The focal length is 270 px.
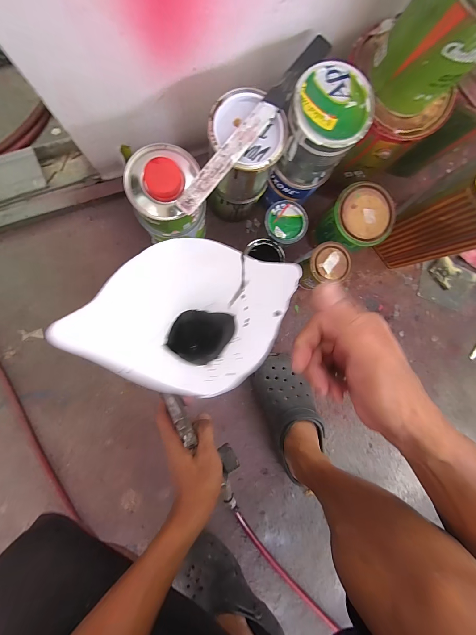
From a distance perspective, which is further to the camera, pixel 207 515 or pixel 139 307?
pixel 207 515

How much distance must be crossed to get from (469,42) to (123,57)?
0.372 meters

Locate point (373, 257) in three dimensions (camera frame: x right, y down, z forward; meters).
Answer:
(0.299, -0.131, 0.600)

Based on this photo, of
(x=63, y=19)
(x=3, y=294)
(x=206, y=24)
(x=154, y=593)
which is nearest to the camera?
(x=63, y=19)

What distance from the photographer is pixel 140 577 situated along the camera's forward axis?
11.41 inches

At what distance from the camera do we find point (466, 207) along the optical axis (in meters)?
0.384

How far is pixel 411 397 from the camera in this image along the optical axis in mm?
199

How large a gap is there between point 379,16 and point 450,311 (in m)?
0.553

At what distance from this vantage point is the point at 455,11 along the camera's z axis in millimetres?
271

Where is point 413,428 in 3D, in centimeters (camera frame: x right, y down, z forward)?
(13.0, 8.2, 20.3)

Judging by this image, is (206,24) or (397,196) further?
(397,196)

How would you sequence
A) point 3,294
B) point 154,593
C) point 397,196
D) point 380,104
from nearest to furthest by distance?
point 154,593 < point 380,104 < point 3,294 < point 397,196

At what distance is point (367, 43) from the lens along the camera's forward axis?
0.381 metres

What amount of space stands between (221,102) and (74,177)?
344 millimetres

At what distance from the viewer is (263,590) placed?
0.584m

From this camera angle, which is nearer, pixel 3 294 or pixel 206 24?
pixel 206 24

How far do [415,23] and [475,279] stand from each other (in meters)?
0.537

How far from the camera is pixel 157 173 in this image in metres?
0.347

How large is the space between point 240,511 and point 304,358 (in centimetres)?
50.8

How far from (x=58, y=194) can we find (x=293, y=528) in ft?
2.727

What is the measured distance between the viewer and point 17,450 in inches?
21.13

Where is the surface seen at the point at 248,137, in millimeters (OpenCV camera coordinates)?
(13, -228, 346)

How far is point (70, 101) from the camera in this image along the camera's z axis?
334 millimetres
